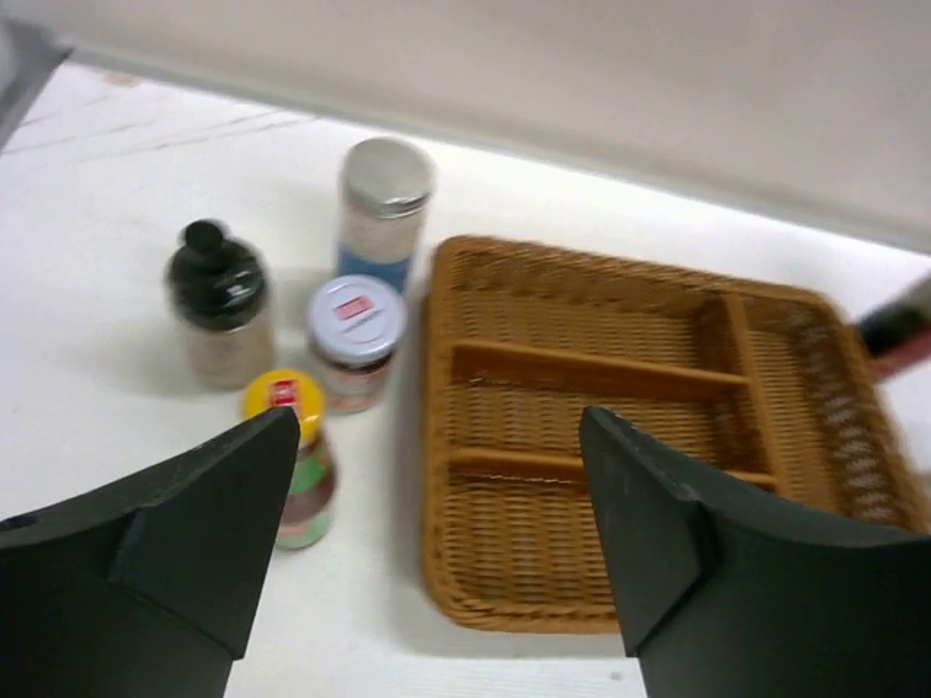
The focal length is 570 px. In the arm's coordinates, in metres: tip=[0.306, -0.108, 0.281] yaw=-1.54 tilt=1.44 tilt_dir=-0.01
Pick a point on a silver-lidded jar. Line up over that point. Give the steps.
Silver-lidded jar: pixel (386, 181)
Where the gripper would land: (347, 589)
Error right in the picture: about -0.010 m (measured parallel to the ground, though from here the point appears right of the landing spot)
Error up in the picture: about 0.213 m
Picture right, in the arm's axes = (cos(yaw), sin(yaw)) = (cos(-1.54), sin(-1.54)) = (0.031, -1.000)
Picture up, in the arm's axes = (-sin(yaw), cos(yaw)) = (1.000, 0.031)
Move = error right * picture right + error up * picture up = -0.010 * (0.031, -1.000) + 0.213 * (1.000, 0.031) = (0.213, 0.017) m
Goal = tip + move = (0.306, -0.108) + (0.213, 0.017) = (0.519, -0.091) m
Length of the move = sqrt(0.213^2 + 0.017^2) = 0.214 m
Lined up already (within 0.02 m)? 0.214 >= 0.02, so no
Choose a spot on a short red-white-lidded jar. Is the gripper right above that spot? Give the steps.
Short red-white-lidded jar: pixel (357, 316)
Where the gripper would land: (347, 589)
Error right in the picture: about -0.016 m
Error up in the picture: about 0.149 m
Picture right, in the arm's axes = (cos(yaw), sin(yaw)) = (cos(-1.54), sin(-1.54)) = (0.031, -1.000)
Picture up, in the arm's axes = (-sin(yaw), cos(yaw)) = (1.000, 0.031)
Move = error right * picture right + error up * picture up = -0.016 * (0.031, -1.000) + 0.149 * (1.000, 0.031) = (0.149, 0.021) m
Goal = tip + move = (0.306, -0.108) + (0.149, 0.021) = (0.455, -0.087) m
Length of the move = sqrt(0.149^2 + 0.021^2) = 0.150 m
Lined up (within 0.02 m)? 0.150 >= 0.02, so no
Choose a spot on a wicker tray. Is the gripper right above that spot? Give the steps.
Wicker tray: pixel (738, 371)
Where the gripper would land: (347, 589)
Error right in the picture: about 0.302 m
Error up in the picture: about 0.173 m
Picture right, in the arm's axes = (cos(yaw), sin(yaw)) = (cos(-1.54), sin(-1.54)) = (0.031, -1.000)
Picture up, in the arm's axes = (-sin(yaw), cos(yaw)) = (1.000, 0.031)
Move = error right * picture right + error up * picture up = 0.302 * (0.031, -1.000) + 0.173 * (1.000, 0.031) = (0.182, -0.297) m
Goal = tip + move = (0.306, -0.108) + (0.182, -0.297) = (0.488, -0.405) m
Length of the move = sqrt(0.182^2 + (-0.297)^2) = 0.348 m
Lined up (within 0.02 m)? 0.348 >= 0.02, so no
